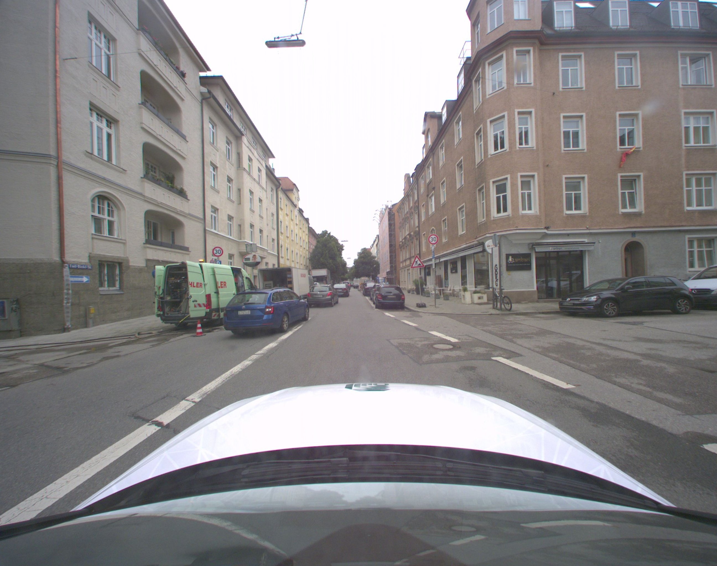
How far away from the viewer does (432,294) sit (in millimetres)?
22035

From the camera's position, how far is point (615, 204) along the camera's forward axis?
14.6m

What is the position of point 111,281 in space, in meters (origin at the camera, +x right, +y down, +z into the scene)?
(-12.11, 0.02, 12.88)

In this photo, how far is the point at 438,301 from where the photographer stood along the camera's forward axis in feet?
57.7

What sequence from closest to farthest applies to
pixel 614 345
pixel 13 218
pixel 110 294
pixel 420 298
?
pixel 614 345, pixel 13 218, pixel 110 294, pixel 420 298

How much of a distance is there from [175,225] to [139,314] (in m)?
6.78

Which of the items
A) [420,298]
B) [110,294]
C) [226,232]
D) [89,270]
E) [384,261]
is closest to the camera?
[89,270]

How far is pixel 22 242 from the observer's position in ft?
32.7

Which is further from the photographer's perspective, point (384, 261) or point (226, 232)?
point (384, 261)

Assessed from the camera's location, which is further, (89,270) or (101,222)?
(101,222)

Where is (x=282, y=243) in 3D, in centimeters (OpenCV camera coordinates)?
(-1285, -599, 4271)

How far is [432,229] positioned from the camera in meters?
27.6

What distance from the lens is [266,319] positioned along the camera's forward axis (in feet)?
25.5

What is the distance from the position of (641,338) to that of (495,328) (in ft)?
10.2

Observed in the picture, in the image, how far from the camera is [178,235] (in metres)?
18.1

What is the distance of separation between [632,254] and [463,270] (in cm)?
923

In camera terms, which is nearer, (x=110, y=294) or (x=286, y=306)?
(x=286, y=306)

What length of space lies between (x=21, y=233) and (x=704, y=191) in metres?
32.1

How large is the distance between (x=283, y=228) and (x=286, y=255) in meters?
4.98

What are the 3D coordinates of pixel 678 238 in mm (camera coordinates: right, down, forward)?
(17156, -2282, 14625)

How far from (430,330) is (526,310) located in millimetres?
6141

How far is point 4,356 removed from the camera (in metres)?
7.22

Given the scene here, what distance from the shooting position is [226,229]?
24.1 meters
